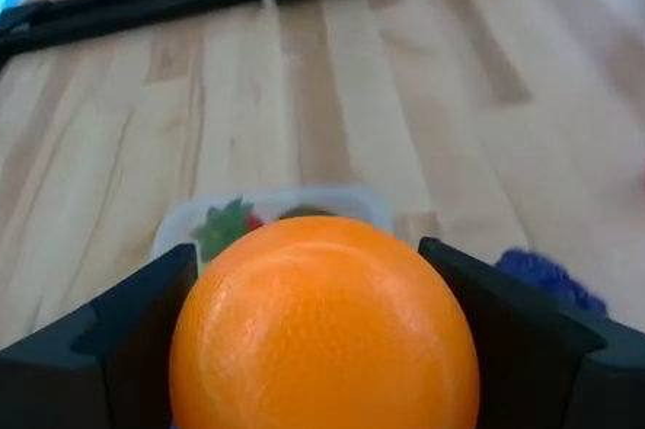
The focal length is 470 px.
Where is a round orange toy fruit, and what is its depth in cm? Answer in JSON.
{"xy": [322, 341], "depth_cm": 6.8}
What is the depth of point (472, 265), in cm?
9.0
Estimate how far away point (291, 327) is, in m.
0.07
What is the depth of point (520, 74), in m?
0.35
